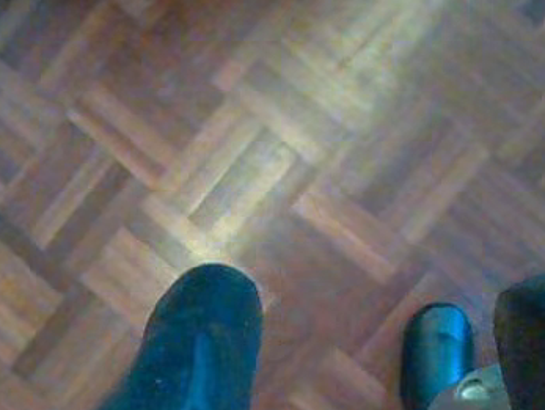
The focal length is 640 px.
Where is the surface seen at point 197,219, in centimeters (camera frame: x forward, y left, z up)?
(70.2, 8.1, -1.7)

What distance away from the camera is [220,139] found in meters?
0.705

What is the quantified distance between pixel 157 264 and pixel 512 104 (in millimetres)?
414

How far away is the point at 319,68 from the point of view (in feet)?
2.264

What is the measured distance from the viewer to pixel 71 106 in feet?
2.441

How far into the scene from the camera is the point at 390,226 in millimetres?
659

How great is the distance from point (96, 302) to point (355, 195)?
1.016 ft

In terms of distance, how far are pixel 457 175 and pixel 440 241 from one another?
0.071 m

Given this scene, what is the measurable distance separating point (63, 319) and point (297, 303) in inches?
10.38

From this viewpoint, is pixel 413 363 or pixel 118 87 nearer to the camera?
pixel 413 363

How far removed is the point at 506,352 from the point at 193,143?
0.631 metres

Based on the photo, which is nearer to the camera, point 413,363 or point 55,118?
point 413,363

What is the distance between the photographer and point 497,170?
0.643 m

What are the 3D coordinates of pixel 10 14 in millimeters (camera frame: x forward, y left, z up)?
(768, 293, 212)

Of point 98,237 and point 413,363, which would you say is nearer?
point 413,363

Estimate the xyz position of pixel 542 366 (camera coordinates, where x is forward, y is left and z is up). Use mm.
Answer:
(80, -36, -22)

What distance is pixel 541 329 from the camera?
0.266 ft

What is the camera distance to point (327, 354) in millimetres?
660

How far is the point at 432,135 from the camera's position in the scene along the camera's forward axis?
659 millimetres

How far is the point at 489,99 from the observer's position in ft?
2.137

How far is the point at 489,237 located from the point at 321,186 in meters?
0.184
